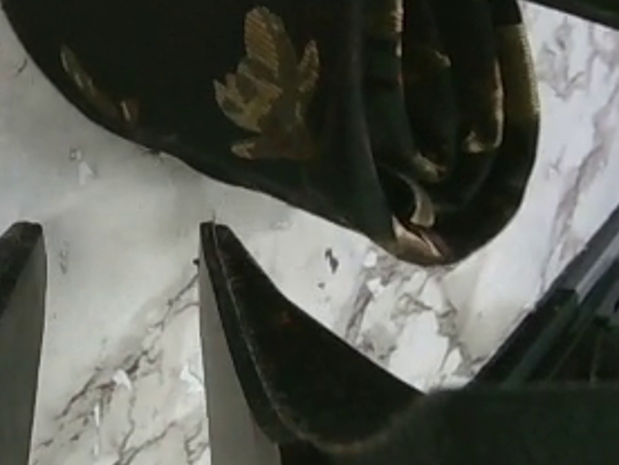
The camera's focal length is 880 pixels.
(1) Depth estimate for the surface at (128, 43), please. (in m)
Solution: about 0.147 m
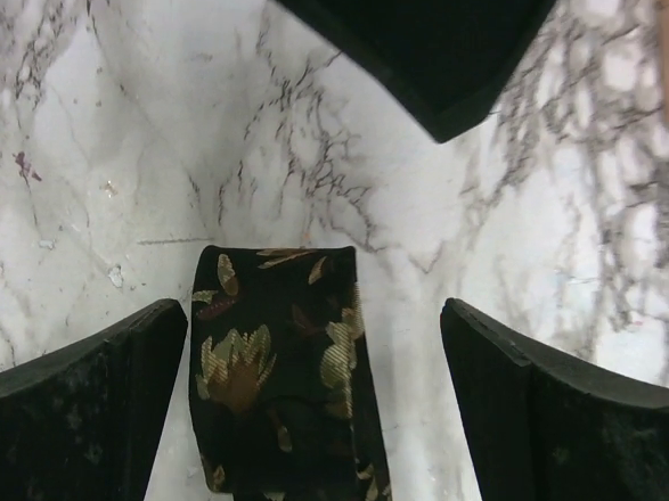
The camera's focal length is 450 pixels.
(2) Depth estimate for the surface at (292, 495), please. (in m)
Solution: about 0.168 m
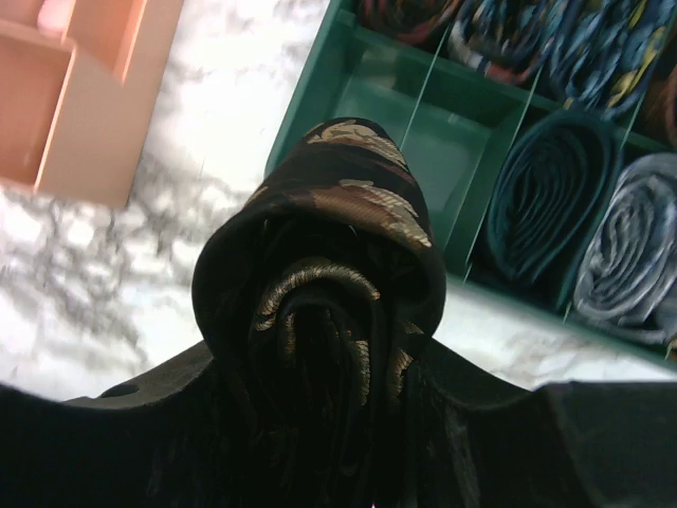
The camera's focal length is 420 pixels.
(3) Depth estimate for the surface at (582, 267), please. (in m)
Solution: about 0.231 m
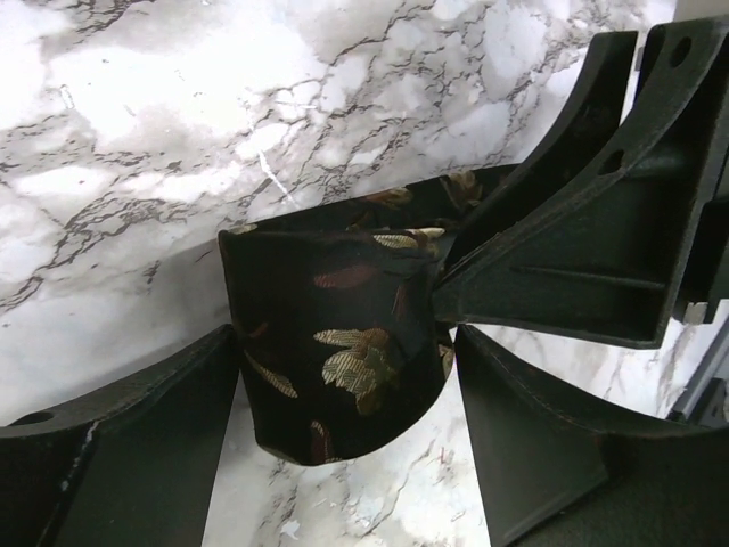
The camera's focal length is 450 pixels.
(4) Depth estimate for the surface at (379, 204), please. (in m)
Solution: about 0.195 m
